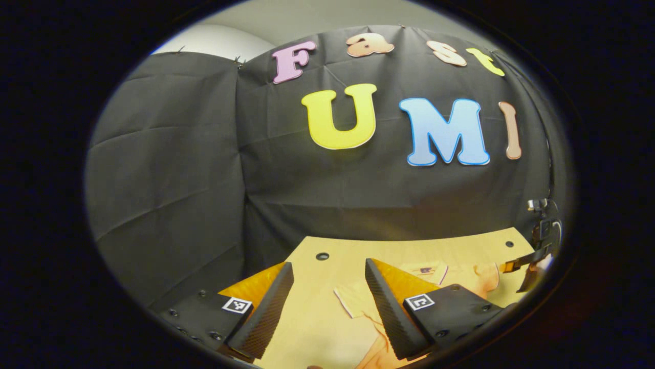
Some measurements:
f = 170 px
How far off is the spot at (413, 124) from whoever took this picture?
61.9 cm
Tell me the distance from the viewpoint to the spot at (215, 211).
75.3 cm
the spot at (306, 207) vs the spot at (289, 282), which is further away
the spot at (306, 207)
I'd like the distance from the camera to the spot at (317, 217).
84.9 cm
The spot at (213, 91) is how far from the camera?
67.6 cm
